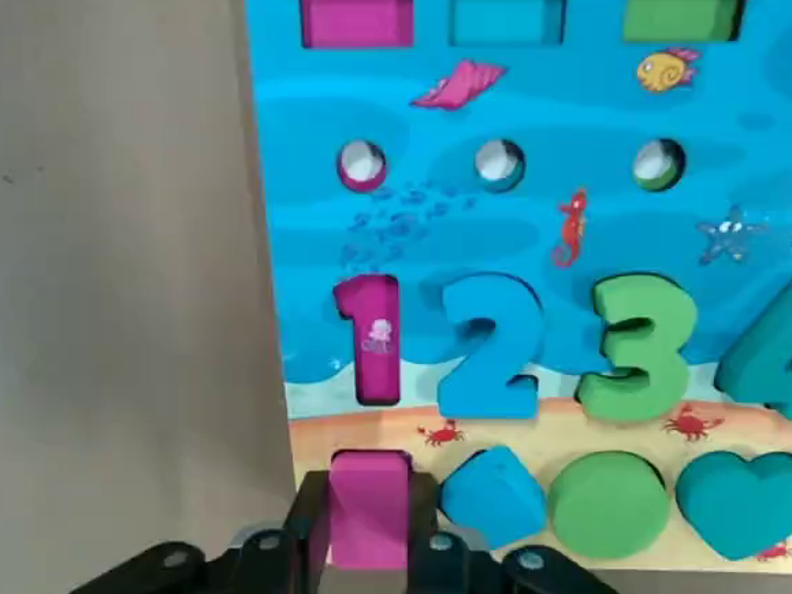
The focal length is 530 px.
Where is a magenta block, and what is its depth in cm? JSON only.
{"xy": [339, 19], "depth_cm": 11.6}
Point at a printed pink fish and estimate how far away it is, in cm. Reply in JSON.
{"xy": [471, 77], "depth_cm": 11.8}
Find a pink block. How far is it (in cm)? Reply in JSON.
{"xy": [367, 478], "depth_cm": 14.7}
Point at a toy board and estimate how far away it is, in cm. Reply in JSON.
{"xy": [550, 210], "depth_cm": 12.9}
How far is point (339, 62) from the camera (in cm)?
11.9
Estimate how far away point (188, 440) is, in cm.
16.2
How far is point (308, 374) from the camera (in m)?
0.147
